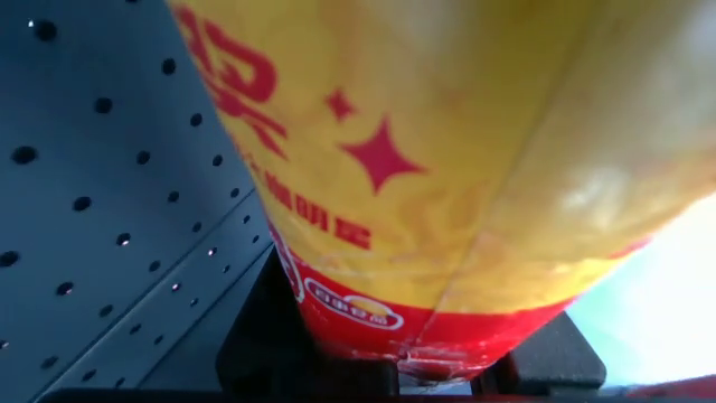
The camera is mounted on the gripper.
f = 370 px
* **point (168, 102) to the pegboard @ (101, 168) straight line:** 3.2 cm
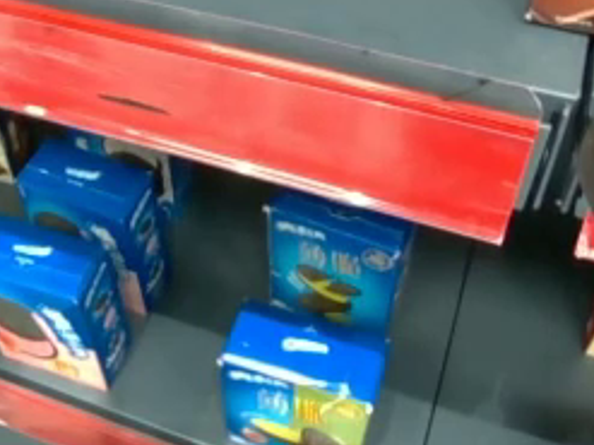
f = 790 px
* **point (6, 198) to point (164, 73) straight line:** 46.8 cm
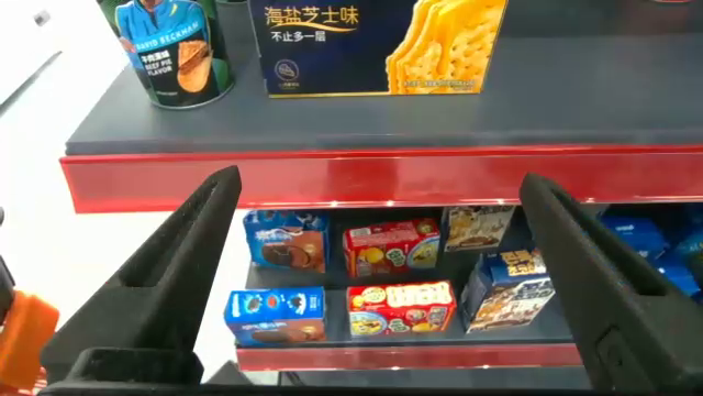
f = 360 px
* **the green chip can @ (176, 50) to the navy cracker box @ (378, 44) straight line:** 14.2 cm
